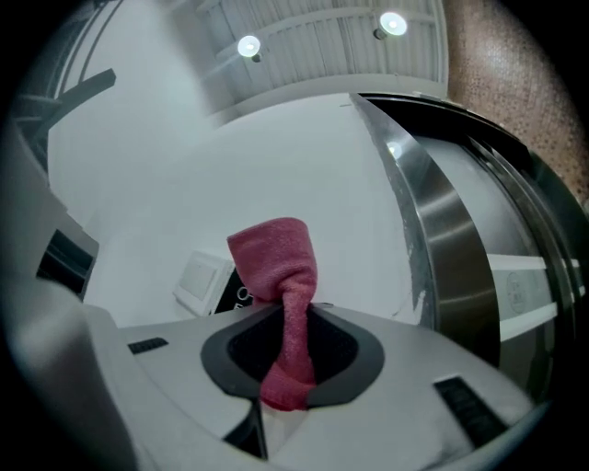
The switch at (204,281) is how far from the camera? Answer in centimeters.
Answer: 15.8 cm
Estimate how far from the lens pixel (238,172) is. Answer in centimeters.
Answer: 34.5 cm
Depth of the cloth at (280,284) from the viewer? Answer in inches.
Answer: 3.9 in
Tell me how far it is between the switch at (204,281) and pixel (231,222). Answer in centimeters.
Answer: 10.8 cm
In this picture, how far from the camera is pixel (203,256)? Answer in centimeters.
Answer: 18.5 cm
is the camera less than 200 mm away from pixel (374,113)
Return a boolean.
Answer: false
